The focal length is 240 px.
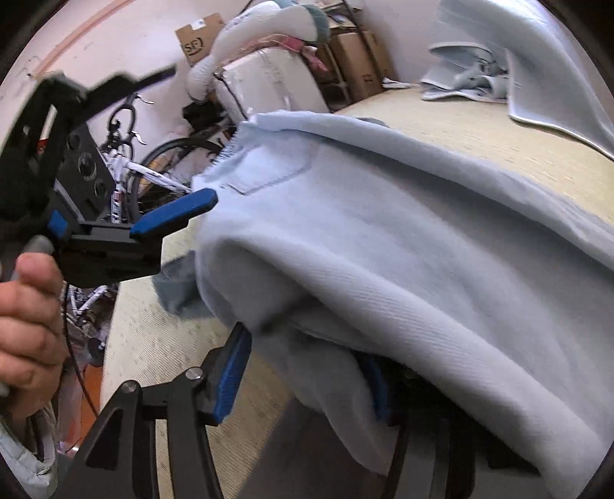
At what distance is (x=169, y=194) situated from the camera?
1.099 meters

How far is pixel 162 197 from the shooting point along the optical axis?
1080 mm

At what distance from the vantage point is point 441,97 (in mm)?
548

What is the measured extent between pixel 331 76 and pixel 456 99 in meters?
0.595

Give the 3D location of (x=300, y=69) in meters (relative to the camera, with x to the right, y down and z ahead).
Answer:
(-0.014, -0.779, 0.697)

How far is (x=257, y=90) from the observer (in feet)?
2.344

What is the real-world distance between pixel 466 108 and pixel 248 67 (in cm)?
76.4

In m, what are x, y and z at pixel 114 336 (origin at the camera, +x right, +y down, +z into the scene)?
(-0.353, 0.131, 0.322)

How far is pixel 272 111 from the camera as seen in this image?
786 mm

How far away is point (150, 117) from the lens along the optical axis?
1.155 m

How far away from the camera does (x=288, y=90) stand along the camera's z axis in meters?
0.744

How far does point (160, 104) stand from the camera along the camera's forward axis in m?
1.145

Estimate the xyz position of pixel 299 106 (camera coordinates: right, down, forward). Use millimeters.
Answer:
(-19, -642, 798)

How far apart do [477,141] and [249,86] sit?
2.634 ft

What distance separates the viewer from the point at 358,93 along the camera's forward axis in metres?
0.935
